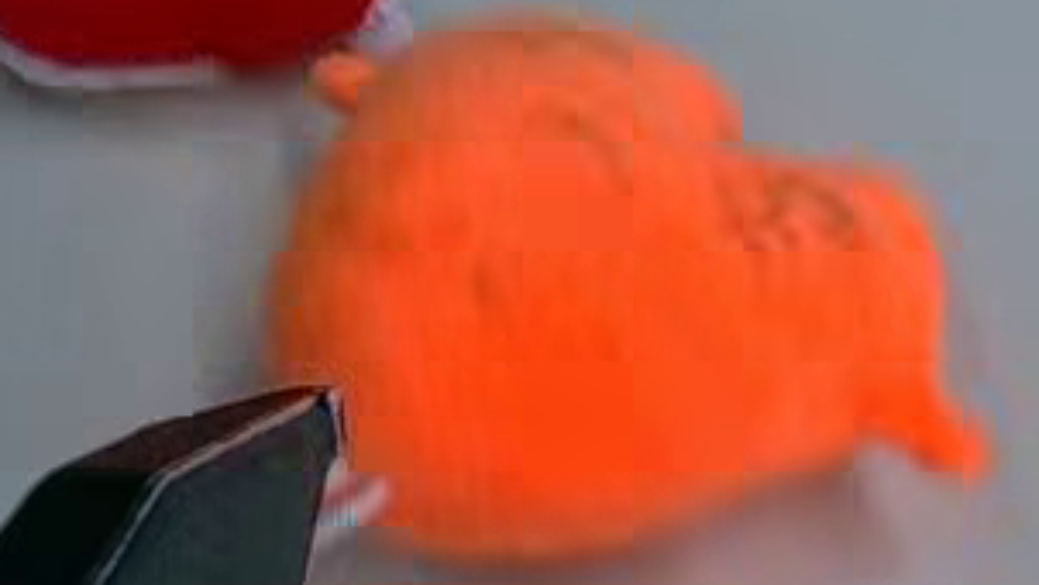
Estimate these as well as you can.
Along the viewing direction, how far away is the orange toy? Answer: Roughly 15.8 centimeters.
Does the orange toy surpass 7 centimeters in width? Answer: Yes
